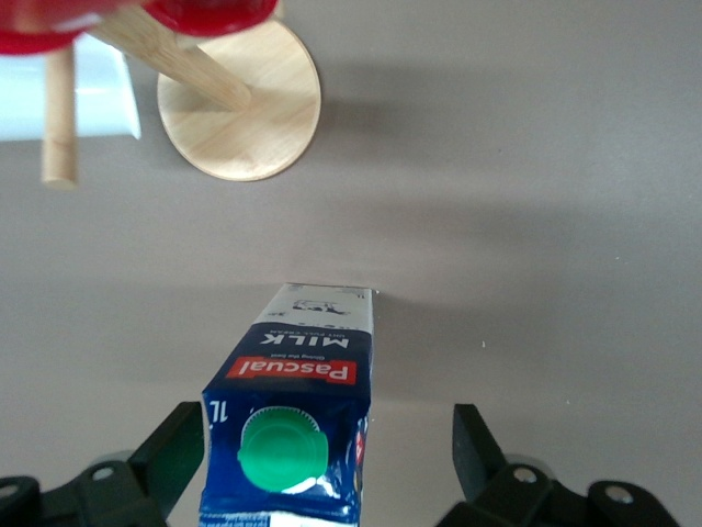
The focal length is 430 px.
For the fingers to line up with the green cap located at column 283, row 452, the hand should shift 0.018 m left.
